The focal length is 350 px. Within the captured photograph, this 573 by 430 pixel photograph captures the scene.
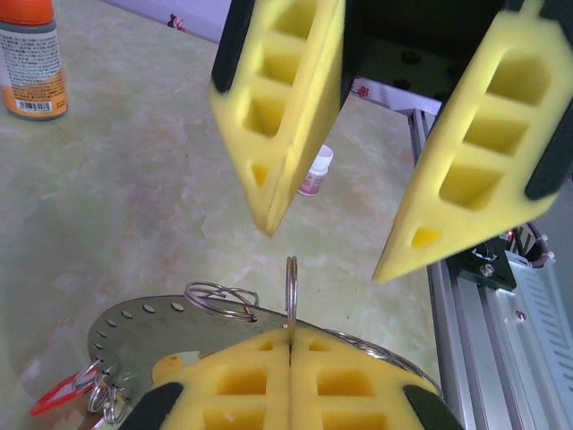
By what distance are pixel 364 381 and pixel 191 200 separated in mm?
281

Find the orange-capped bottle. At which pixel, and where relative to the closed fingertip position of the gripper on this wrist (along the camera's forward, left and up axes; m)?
(31,63), offset (0.211, 0.225, 0.163)

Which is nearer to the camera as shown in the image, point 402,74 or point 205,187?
point 402,74

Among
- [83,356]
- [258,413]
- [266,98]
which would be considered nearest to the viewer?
[258,413]

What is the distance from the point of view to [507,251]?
1.355 ft

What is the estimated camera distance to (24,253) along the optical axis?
0.242 meters

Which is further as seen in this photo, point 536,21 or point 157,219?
point 157,219

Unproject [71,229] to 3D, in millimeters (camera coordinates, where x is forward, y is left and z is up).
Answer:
(267, 165, -11)

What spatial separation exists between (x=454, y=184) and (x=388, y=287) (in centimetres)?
25.4

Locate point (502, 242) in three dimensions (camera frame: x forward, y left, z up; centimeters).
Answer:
(42.7, -26.5, -3.4)

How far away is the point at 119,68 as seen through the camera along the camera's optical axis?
46.4cm

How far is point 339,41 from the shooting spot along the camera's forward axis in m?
0.085

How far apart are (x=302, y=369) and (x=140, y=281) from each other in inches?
8.39

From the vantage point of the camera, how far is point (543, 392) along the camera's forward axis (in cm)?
28.0

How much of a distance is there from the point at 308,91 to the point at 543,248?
1.535ft

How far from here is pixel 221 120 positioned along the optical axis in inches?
3.46

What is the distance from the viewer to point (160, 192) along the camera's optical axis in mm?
322

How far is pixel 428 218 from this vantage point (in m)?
0.077
